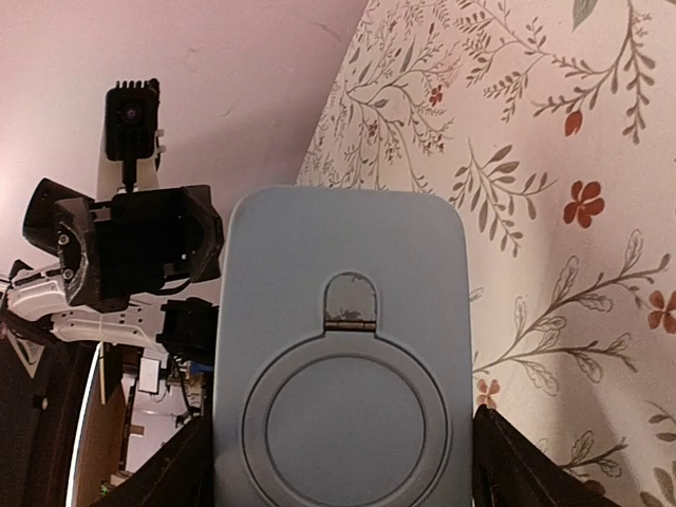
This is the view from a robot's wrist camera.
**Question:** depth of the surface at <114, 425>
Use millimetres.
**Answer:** Maybe 3762 millimetres.

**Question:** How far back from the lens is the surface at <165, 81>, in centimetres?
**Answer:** Looks like 45.2 centimetres.

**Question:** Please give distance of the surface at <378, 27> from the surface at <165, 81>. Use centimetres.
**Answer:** Estimated: 32.9 centimetres.

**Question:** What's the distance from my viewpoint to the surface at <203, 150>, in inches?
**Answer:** About 21.3 inches.

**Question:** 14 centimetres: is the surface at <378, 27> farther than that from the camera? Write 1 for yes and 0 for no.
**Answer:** 1

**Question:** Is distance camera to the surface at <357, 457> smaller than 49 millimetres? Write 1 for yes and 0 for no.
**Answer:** 0

